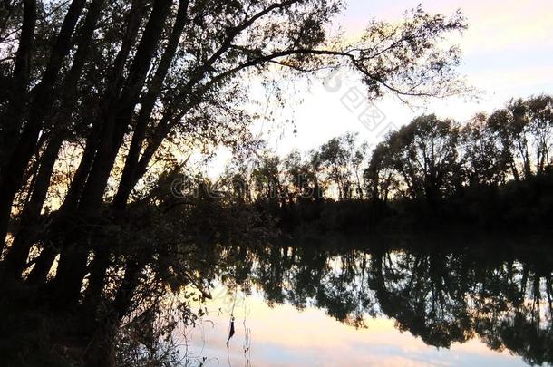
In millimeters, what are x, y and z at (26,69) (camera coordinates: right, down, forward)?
(-2483, -1136, 5000)

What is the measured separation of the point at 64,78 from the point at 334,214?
4161cm

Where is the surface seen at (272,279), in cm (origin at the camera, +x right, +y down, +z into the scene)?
(-11, 271, 1416)

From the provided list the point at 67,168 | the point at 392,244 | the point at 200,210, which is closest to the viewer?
the point at 200,210

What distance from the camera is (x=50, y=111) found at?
199 inches

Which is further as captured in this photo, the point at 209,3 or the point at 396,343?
the point at 396,343

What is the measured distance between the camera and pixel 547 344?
7.76 m

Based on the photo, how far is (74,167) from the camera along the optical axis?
730 cm

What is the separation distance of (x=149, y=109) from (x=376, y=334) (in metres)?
5.62

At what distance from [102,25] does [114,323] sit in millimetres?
3738

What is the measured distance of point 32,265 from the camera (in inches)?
261

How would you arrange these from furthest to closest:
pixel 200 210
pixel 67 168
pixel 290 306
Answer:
pixel 290 306 > pixel 67 168 > pixel 200 210

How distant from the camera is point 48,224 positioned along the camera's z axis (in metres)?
5.65

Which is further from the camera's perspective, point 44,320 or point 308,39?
point 308,39

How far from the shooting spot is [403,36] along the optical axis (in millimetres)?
7375

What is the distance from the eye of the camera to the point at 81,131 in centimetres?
577

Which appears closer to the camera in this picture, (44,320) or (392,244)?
(44,320)

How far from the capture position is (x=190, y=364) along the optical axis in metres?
6.28

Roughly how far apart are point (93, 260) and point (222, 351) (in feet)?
7.84

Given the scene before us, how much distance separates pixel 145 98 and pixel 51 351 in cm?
275

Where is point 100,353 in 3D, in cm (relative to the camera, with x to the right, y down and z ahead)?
(-174, 168, 496)

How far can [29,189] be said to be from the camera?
23.2 ft

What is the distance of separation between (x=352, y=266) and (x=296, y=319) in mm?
9533
